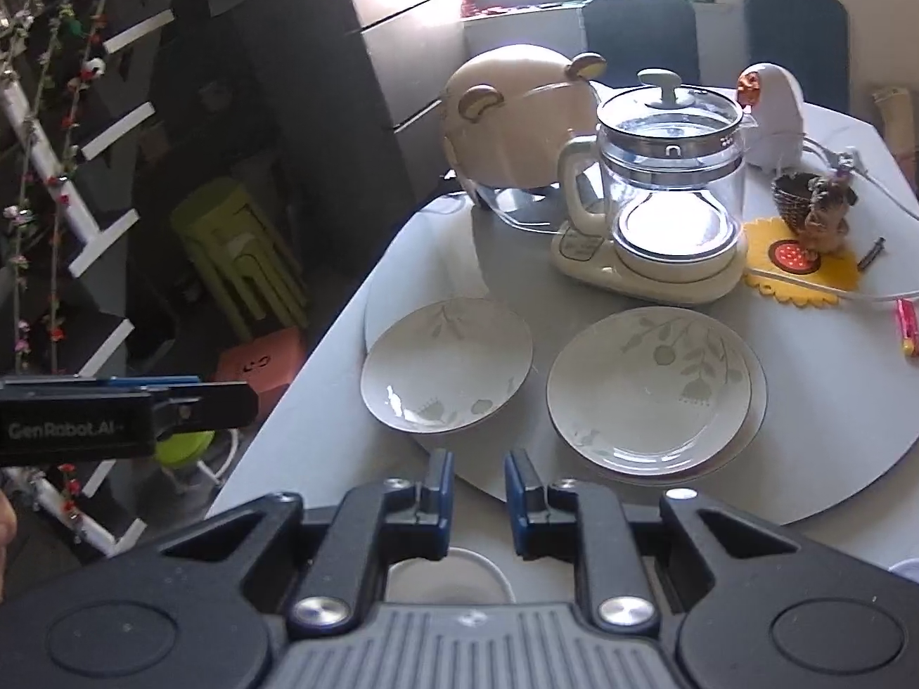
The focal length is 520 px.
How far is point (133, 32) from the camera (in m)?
0.976
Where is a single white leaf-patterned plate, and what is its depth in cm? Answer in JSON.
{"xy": [446, 371], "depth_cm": 55.9}
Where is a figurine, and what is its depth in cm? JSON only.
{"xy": [829, 219], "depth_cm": 48.9}
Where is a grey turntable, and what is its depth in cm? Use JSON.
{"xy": [888, 408], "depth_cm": 37.6}
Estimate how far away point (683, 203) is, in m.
0.556
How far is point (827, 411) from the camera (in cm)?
39.9
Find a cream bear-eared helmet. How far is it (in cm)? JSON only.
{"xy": [515, 113], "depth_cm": 59.7}
